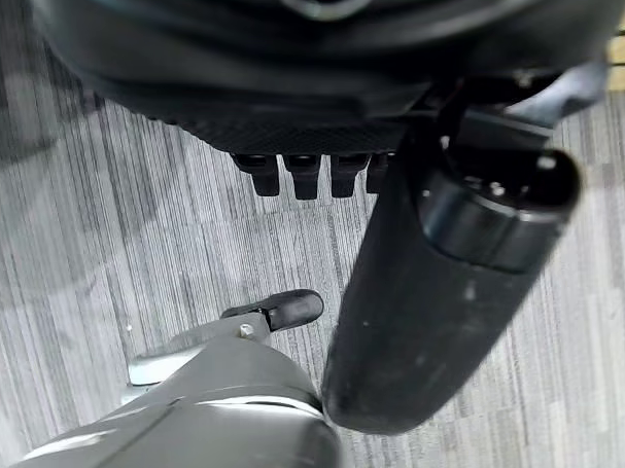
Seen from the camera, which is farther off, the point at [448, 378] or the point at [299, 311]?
the point at [299, 311]
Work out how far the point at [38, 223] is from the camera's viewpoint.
0.584 m
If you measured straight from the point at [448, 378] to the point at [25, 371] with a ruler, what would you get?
0.798 m
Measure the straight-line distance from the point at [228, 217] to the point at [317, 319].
0.262 m
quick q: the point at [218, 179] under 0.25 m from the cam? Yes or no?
no
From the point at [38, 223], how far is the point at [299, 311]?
0.492 m
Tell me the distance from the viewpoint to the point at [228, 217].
0.601 m
